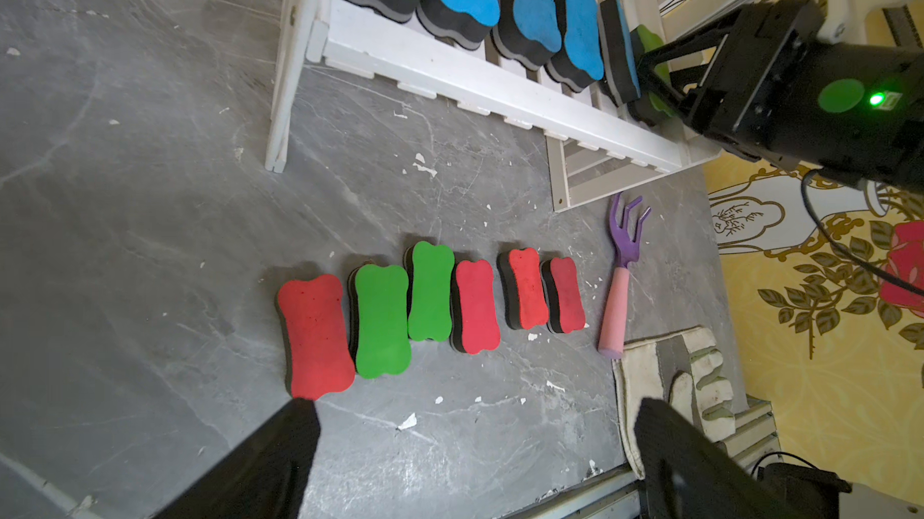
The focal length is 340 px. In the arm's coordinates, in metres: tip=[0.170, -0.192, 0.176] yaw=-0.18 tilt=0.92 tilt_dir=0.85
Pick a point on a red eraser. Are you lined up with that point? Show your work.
Red eraser: pixel (315, 336)
Where the gripper would land if it went straight down: (337, 370)
Error right in the picture: about -0.015 m
Error up in the picture: about 0.019 m
Picture right, in the arm's axes = (cos(yaw), sin(yaw)) = (cos(-0.18), sin(-0.18)) = (0.984, -0.179)
Picture up, in the arm's axes = (-sin(yaw), cos(yaw)) = (0.179, 0.984)
Move = error right * picture right + error up * picture up = -0.015 * (0.984, -0.179) + 0.019 * (0.179, 0.984) = (-0.011, 0.021) m
New position = tip + move = (0.170, -0.192) + (-0.011, 0.021) = (0.159, -0.171) m
Length of the move = sqrt((-0.011)^2 + 0.021^2) = 0.024 m
Lined up (within 0.02 m)? 0.024 >= 0.02, so no
